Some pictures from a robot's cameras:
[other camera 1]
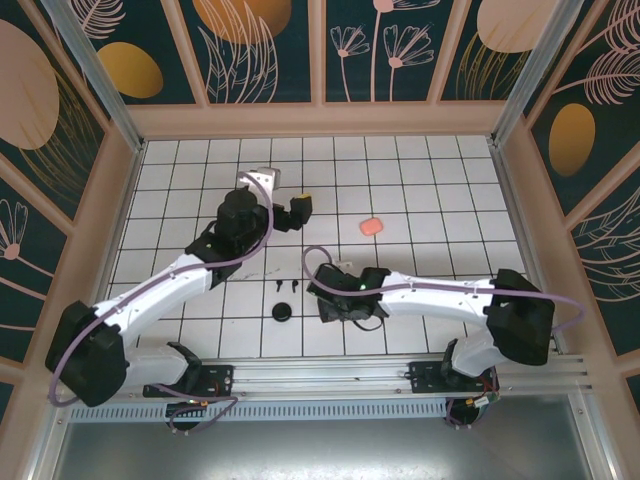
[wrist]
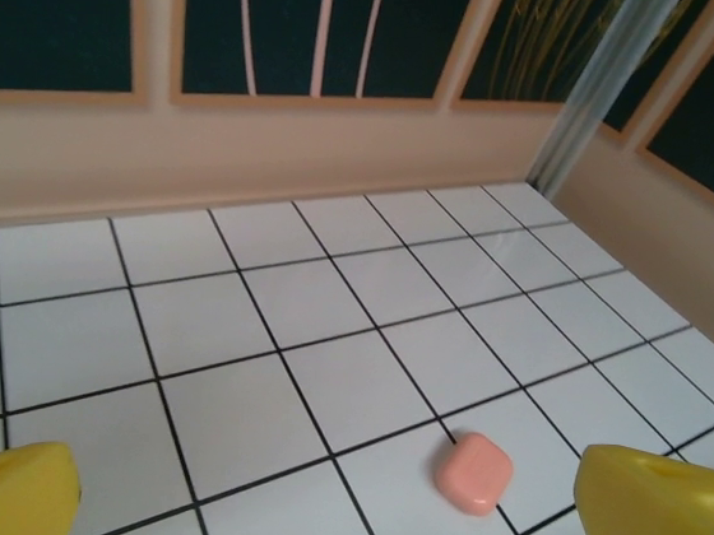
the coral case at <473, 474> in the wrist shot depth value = 36 centimetres
